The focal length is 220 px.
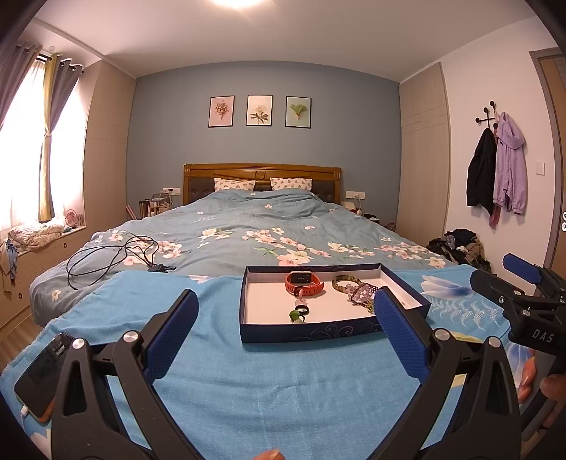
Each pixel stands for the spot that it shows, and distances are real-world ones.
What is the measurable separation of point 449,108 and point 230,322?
243.2cm

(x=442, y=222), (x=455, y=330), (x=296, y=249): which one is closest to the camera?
(x=455, y=330)

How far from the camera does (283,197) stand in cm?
206.4

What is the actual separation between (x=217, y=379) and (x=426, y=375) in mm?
212

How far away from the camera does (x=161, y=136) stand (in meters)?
2.202

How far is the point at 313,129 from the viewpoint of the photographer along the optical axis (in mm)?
2325

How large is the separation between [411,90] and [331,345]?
2941 millimetres

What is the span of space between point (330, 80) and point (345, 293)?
267.0 cm

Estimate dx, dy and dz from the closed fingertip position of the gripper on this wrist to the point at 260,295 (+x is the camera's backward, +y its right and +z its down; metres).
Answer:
(-0.242, -0.044, 0.085)

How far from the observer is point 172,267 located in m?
0.662

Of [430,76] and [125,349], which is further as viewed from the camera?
[430,76]

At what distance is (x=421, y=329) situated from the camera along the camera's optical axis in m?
0.067

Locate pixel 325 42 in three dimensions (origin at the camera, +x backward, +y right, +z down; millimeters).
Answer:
(-1612, 417, -1917)

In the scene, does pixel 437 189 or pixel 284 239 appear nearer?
pixel 284 239

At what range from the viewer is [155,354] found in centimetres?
5.9

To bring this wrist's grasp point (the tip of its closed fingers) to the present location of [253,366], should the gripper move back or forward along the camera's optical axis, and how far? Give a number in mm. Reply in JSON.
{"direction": "forward", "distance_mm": 80}

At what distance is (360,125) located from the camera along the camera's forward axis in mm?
2336

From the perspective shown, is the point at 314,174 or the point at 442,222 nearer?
the point at 442,222

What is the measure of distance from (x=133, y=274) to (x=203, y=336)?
0.266 m

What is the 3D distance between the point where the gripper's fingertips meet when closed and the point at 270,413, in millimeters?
140

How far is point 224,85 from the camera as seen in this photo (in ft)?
6.964

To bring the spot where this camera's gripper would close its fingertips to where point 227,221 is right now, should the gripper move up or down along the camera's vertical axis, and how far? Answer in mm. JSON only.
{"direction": "up", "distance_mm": 68}

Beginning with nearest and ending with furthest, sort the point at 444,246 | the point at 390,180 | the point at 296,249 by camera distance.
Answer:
the point at 296,249
the point at 444,246
the point at 390,180

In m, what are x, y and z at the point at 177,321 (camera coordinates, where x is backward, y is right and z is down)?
(-0.082, -0.048, 0.041)

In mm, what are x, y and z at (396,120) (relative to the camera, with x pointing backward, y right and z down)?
(-2335, 1455, -1410)

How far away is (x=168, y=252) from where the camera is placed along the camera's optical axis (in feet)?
2.684

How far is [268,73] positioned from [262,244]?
2.346 m
